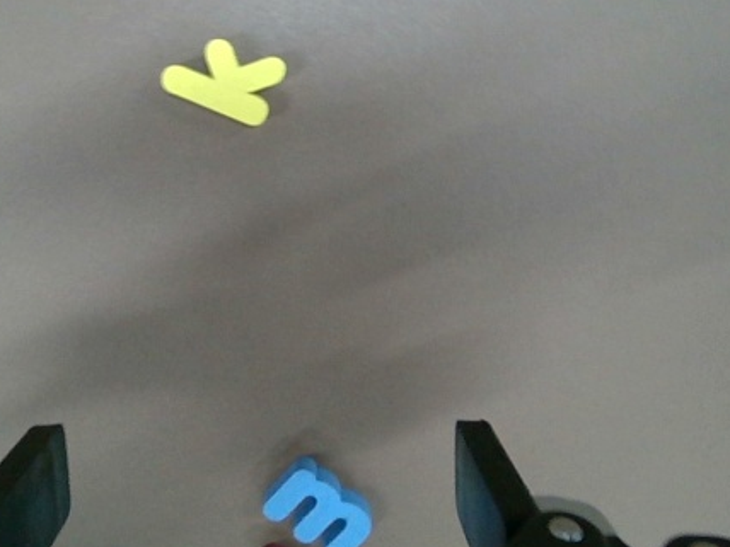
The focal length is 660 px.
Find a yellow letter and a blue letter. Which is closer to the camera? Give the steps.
Yellow letter: at (224, 84), depth ≈ 19.6 cm
Blue letter: at (321, 510), depth ≈ 22.8 cm
Depths: 19.6 < 22.8
Answer: yellow letter
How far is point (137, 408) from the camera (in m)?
0.23
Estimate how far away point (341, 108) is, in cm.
20.4
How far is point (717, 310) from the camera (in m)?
0.22
